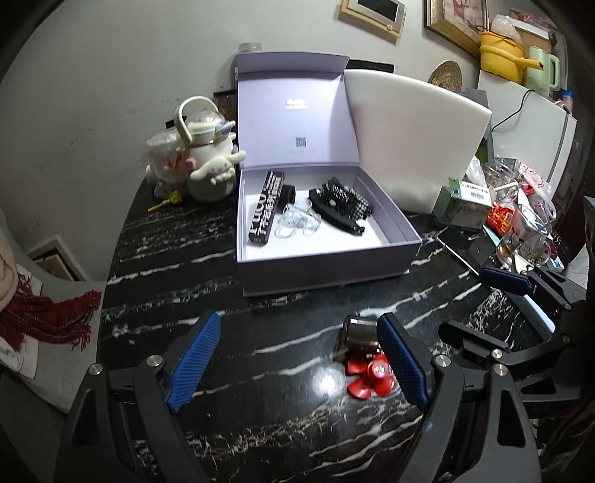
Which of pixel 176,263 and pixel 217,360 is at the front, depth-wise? Pixel 217,360
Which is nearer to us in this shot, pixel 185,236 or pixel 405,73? Pixel 185,236
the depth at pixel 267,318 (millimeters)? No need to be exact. 244 millimeters
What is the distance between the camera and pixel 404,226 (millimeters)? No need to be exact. 290 millimeters
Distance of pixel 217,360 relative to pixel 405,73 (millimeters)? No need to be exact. 934 millimeters
